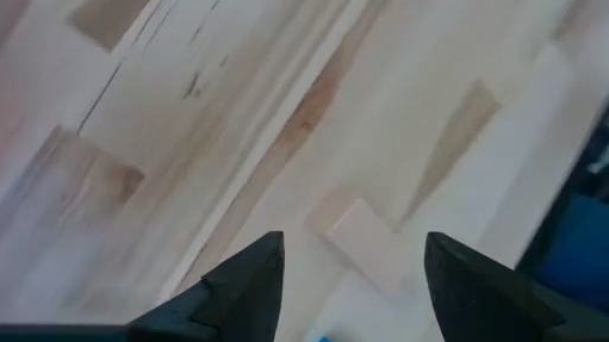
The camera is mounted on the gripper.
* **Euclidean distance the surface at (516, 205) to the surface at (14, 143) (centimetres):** 33
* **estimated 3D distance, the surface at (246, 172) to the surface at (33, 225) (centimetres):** 10
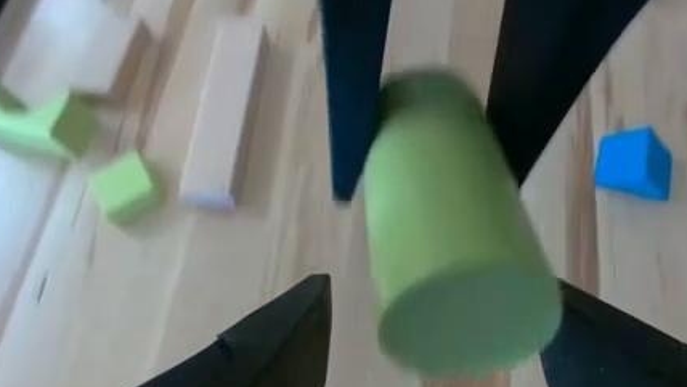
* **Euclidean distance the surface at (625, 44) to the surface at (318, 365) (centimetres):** 32
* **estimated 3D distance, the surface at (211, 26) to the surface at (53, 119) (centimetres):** 12
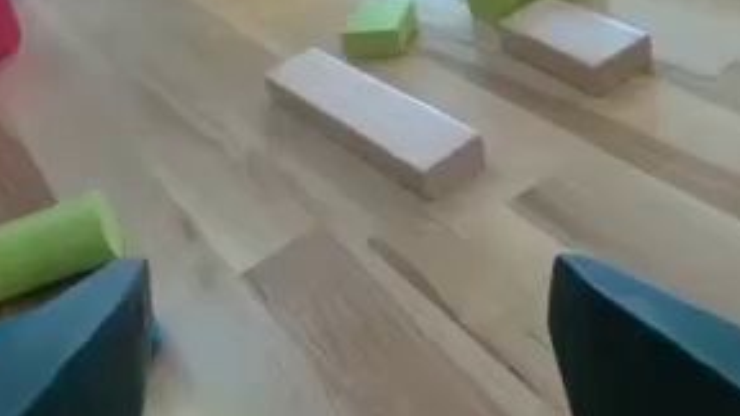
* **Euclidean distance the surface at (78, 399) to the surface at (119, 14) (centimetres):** 49
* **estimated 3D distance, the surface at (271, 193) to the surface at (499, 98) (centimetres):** 10
